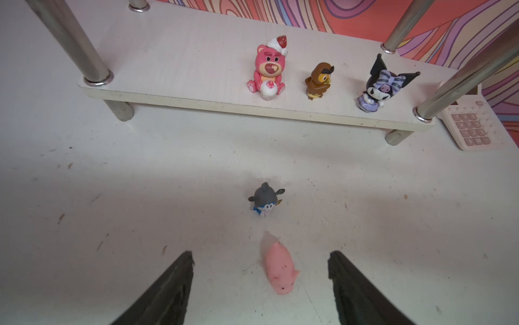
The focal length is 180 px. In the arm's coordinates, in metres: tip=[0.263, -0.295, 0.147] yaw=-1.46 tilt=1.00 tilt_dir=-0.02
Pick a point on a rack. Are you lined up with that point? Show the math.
Rack: pixel (183, 61)
Where the gripper would land if lowered vertically: (236, 266)
Error right in the image: about -0.097 m
Error up in the image: about 0.234 m
Image right, in the arm's axes = (cos(yaw), sin(yaw)) = (cos(-1.46), sin(-1.46)) = (0.111, -0.994)
Image up, in the arm's axes = (-sin(yaw), cos(yaw)) = (0.994, 0.111)
Move = error right * image right + error up * image up = -0.097 * (0.111, -0.994) + 0.234 * (0.994, 0.111) = (0.222, 0.122) m
New position = tip + move = (0.263, -0.295) + (0.222, 0.122) = (0.485, -0.173) m
Distance to move = sqrt(0.222^2 + 0.122^2) = 0.253 m
Lined up (within 0.02 m)? 0.253 >= 0.02, so no
